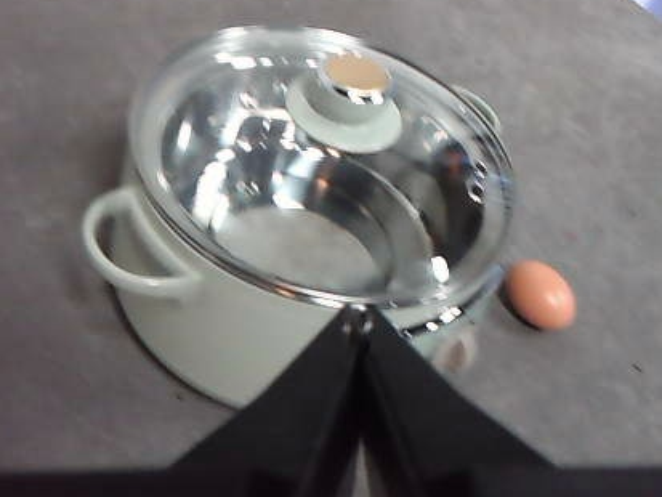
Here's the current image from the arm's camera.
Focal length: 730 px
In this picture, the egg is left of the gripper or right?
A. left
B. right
B

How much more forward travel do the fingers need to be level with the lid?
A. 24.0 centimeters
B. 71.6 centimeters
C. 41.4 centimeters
C

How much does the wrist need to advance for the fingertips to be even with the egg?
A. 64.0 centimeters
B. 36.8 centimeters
B

